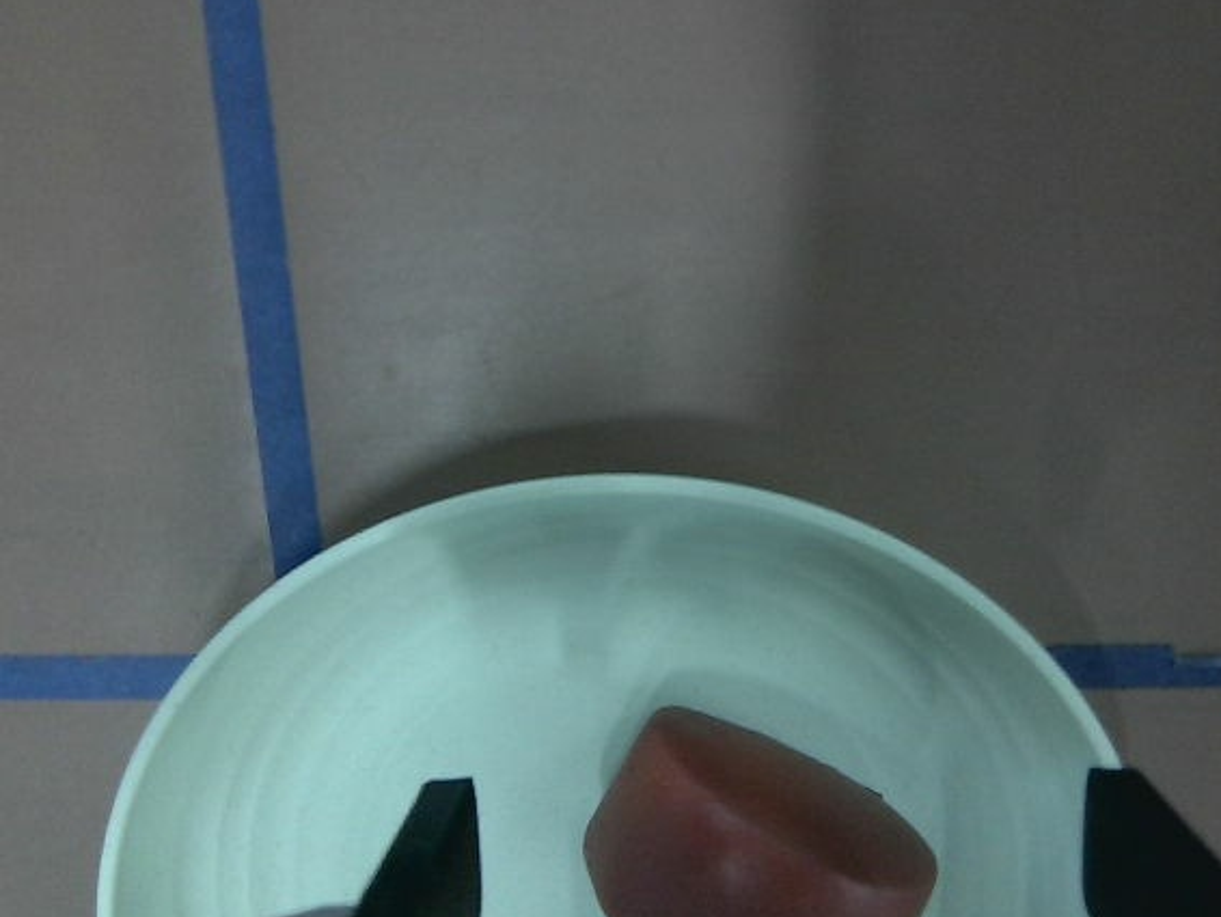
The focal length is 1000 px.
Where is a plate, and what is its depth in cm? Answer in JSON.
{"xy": [497, 635], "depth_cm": 19.5}
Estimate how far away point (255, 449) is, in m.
0.19
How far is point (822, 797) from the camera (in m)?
0.19
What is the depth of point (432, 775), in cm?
20.3
